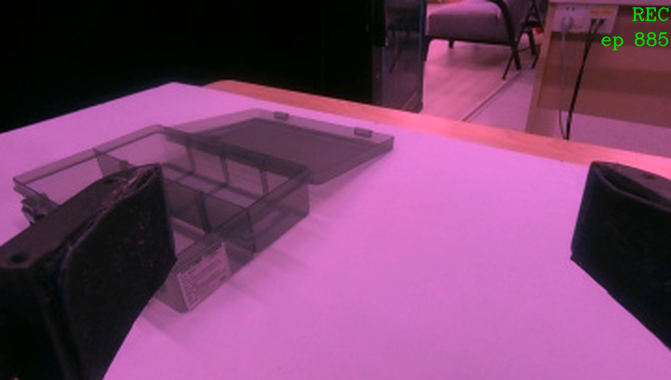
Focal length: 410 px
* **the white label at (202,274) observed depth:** 24.4 cm
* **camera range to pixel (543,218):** 29.8 cm
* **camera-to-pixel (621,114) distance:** 128.0 cm
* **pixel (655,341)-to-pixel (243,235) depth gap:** 6.4 cm
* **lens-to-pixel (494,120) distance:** 225.1 cm
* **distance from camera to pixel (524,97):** 254.7 cm
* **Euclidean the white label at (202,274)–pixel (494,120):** 227.6 cm
